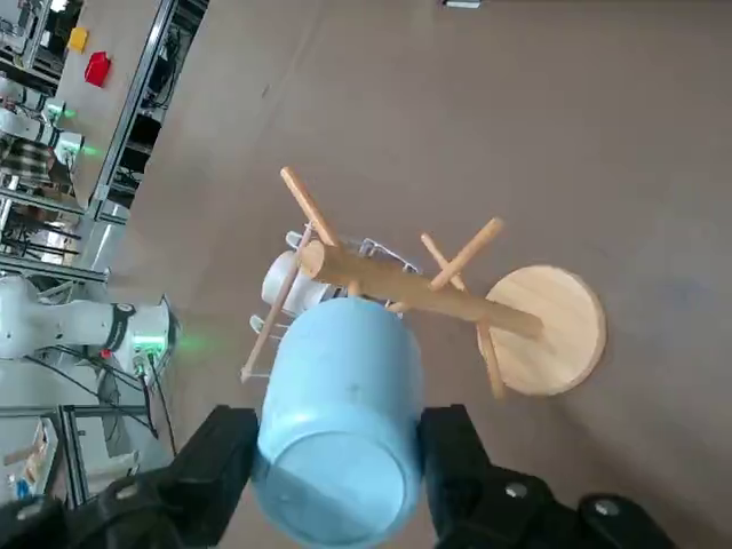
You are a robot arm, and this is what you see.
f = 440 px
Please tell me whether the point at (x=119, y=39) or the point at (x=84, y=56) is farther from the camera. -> the point at (x=84, y=56)
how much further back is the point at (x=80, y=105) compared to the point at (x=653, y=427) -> 8 ft
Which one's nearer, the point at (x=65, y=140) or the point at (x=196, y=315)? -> the point at (x=196, y=315)
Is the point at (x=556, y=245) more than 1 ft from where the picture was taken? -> yes
